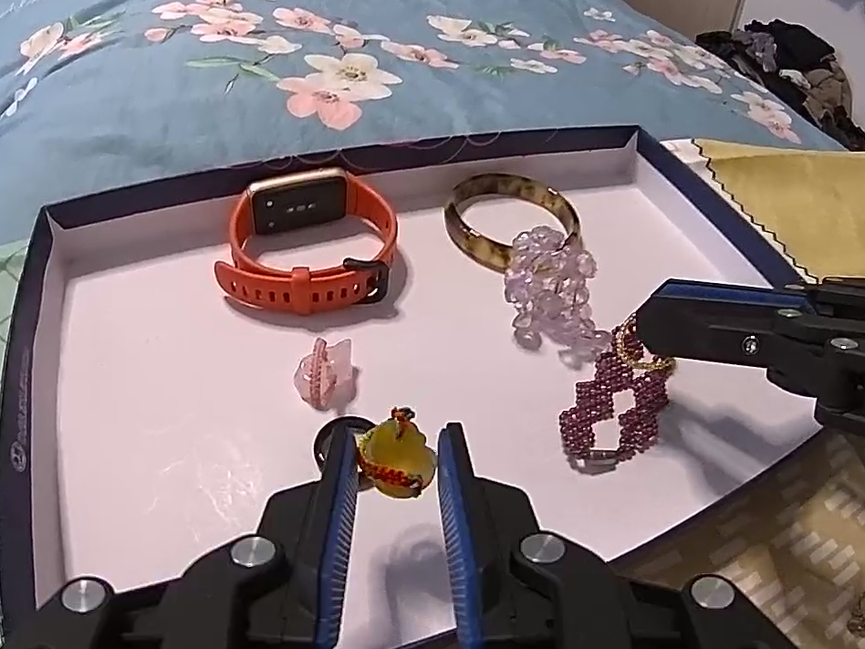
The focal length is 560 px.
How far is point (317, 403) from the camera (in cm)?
17.8
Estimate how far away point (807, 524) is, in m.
0.151
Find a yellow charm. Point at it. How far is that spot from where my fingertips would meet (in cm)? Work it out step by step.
Where the fingertips would meet: at (392, 446), depth ≈ 13.1 cm
Yellow charm: at (395, 455), depth ≈ 12.4 cm
Forward = object depth − fingertip depth = 12.4 − 13.1 = -0.7 cm
Right of the fingertips ≈ 0.1 cm
Down from the fingertips ≈ 0.0 cm
Total distance = √(forward² + right² + down²) = √((-0.7)² + 0.1² + 0.0²) = 0.7 cm
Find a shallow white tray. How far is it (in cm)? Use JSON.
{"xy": [161, 413], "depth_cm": 17.0}
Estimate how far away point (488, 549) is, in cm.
8.2
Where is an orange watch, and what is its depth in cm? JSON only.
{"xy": [324, 195], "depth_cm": 22.9}
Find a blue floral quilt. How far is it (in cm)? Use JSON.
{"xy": [349, 2], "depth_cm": 77.5}
